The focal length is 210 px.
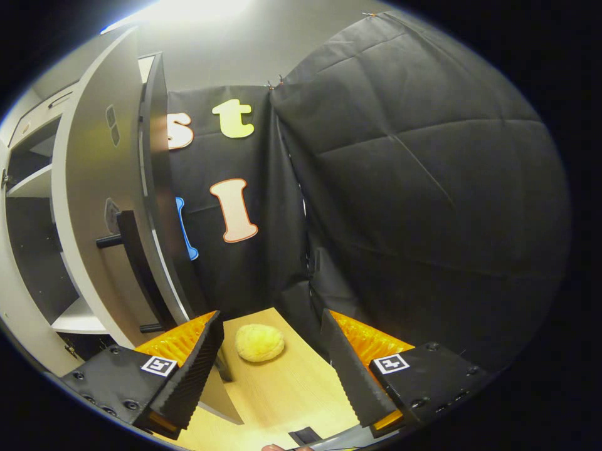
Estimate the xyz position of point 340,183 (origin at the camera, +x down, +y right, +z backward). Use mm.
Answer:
(-164, 141, -681)

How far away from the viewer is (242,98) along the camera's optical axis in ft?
2.788

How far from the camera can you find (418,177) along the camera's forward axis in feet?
1.449

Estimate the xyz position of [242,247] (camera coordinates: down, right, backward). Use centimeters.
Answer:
(11.3, -25.7, -86.6)

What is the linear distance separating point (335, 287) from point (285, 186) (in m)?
0.576

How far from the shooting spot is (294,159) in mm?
872

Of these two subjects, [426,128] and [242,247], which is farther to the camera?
[242,247]

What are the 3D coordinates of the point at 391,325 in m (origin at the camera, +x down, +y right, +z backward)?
(0.419, 0.359, -0.623)

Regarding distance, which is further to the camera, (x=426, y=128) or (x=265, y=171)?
(x=265, y=171)

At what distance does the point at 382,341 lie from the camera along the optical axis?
0.091 metres

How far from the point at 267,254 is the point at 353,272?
1.352 feet

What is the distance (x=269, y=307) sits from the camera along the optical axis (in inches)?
37.38

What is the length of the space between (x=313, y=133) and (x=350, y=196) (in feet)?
1.057

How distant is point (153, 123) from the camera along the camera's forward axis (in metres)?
0.266

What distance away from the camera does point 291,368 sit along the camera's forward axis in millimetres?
484

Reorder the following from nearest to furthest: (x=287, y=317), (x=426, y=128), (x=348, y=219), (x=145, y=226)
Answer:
1. (x=145, y=226)
2. (x=426, y=128)
3. (x=348, y=219)
4. (x=287, y=317)

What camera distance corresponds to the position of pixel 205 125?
0.761 meters

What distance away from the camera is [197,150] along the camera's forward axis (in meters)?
0.746

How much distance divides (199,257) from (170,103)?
88.2 cm

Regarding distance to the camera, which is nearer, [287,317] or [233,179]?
[233,179]

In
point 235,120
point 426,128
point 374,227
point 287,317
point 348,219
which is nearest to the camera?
point 426,128

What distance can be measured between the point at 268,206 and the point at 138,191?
2.276 ft

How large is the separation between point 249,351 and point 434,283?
59.0 centimetres
